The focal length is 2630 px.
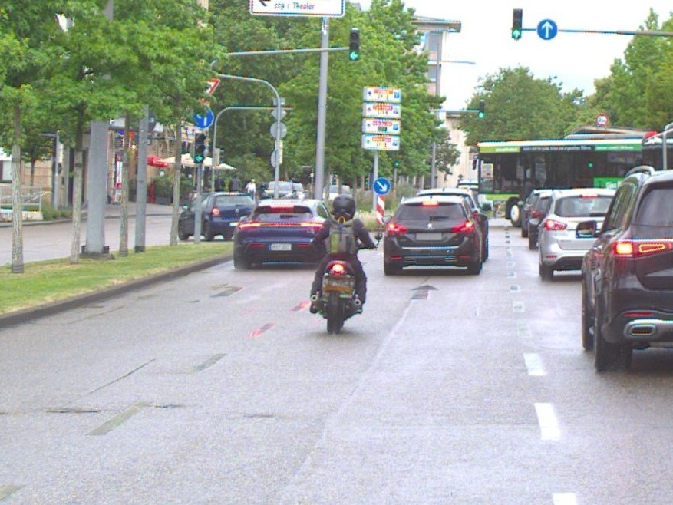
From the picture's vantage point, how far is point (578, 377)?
23.1 metres

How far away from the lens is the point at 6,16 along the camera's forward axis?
38.6m

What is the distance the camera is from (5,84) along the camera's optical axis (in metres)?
38.3

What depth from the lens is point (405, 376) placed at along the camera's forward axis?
23217mm

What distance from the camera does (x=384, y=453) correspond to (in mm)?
16587

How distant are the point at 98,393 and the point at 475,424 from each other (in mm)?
3946

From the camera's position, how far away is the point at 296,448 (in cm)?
1700

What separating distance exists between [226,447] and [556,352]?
9763 millimetres

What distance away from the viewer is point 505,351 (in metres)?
26.6

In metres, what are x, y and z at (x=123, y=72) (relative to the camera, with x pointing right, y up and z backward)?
(-4.12, 3.47, -50.89)

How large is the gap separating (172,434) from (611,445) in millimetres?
2960

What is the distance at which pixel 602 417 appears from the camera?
61.3 ft

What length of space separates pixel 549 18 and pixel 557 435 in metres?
55.3

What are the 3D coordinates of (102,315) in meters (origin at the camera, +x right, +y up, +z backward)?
(-3.09, -0.82, -34.64)

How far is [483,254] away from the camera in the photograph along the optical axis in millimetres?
47635

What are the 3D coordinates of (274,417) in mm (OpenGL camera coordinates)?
(-449, -1186, -19092)
